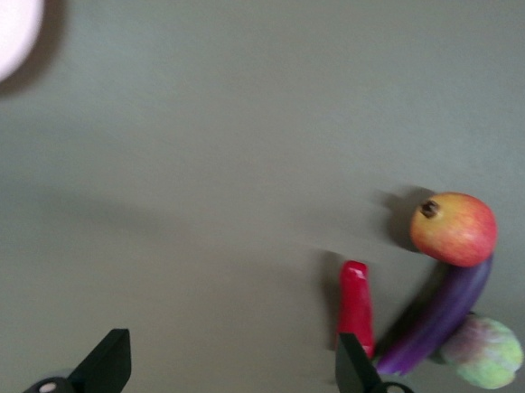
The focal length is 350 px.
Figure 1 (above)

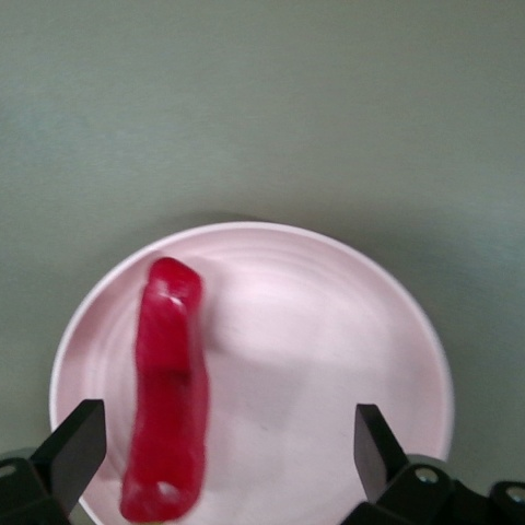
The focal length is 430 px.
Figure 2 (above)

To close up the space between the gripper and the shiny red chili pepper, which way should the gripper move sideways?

left

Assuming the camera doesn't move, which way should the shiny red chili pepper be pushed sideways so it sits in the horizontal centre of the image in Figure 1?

left

